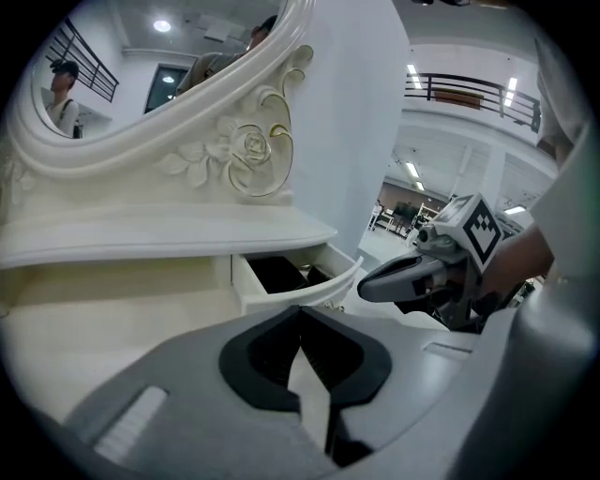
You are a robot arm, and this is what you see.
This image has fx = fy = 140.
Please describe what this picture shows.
A wide-angle view past a grey gripper with black fingertips shows an ornate white dressing table with a mirror and an open drawer, while a second device bearing a black-and-white square marker is visible on the right.
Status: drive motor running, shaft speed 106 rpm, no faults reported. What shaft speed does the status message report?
106 rpm
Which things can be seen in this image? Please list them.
Dressing table, mirror, open drawer, grippers, square marker, people, railings, ceiling lights
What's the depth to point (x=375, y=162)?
493 mm.
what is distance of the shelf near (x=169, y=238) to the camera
95 mm.
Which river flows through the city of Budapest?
The Danube flows through Budapest.
